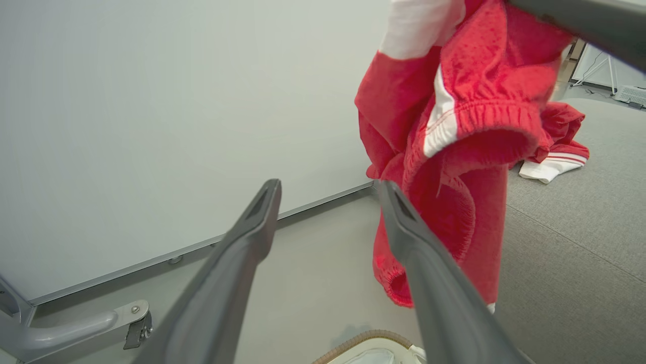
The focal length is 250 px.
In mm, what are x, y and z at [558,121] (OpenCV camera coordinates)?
(392, -85, 399)

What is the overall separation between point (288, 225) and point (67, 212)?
52.8 cm

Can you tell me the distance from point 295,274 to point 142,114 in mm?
502

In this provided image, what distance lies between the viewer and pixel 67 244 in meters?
0.459

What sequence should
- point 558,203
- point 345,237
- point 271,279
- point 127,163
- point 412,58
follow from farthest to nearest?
point 345,237 → point 271,279 → point 127,163 → point 558,203 → point 412,58

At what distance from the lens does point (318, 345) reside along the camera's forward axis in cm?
50.3

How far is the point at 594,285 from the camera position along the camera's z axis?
304mm

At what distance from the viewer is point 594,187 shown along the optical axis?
38.2cm

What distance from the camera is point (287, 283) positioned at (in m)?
0.624

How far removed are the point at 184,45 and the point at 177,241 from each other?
17.52 inches

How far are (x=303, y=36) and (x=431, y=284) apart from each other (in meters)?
0.573

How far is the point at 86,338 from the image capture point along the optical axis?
423 mm

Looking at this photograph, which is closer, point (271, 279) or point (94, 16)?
point (94, 16)

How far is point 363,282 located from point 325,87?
50.8cm

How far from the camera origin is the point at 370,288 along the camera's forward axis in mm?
618

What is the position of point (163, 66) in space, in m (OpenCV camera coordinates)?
(-0.284, -0.185, 0.421)

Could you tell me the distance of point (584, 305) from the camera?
31.0cm

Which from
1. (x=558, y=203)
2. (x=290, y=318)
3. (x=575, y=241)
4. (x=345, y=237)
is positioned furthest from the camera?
(x=345, y=237)

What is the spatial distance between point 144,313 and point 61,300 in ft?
0.942

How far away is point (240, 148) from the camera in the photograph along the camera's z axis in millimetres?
572

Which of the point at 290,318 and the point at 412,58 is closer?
the point at 412,58

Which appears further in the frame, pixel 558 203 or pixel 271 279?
pixel 271 279

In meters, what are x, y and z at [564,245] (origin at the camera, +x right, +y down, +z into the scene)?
(0.340, 0.106, 0.334)
